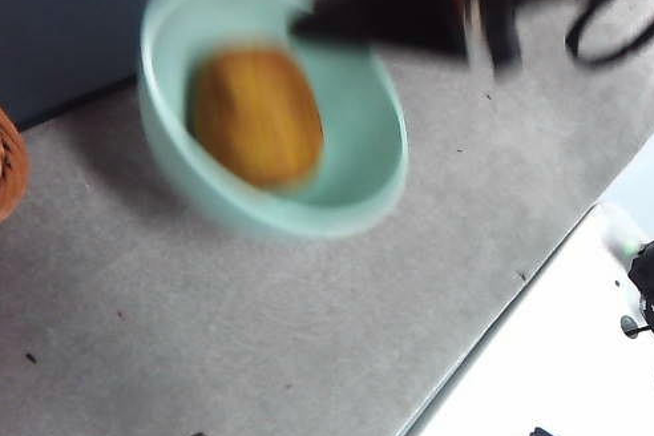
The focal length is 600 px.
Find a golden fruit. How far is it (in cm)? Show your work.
Location: (257, 116)
Edges: (192, 117), (319, 117)
Span in pixels = 319 - 192 = 127 px
Real span ~ 6.5 cm
Depth = focal length * real span / span in pixels = 600 * 6.5 / 127 = 30.7 cm
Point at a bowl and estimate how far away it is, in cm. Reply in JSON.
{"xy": [375, 169], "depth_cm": 33.2}
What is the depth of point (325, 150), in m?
0.339
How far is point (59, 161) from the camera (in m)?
0.307
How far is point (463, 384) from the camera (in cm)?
38.4
